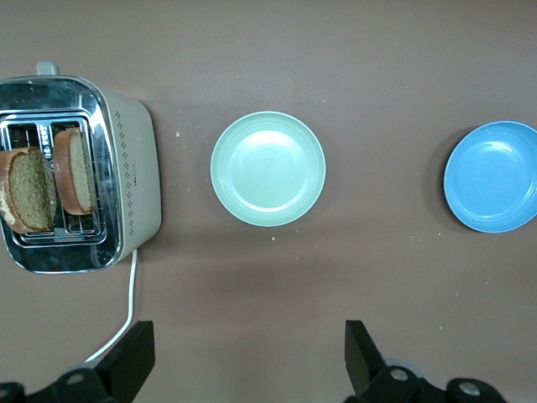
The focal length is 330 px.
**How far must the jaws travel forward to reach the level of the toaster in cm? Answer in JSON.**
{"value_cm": 23.8}

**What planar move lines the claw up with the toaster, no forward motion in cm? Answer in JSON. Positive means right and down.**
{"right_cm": -26.3, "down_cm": -16.3}

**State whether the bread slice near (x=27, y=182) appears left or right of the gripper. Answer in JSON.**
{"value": "left"}

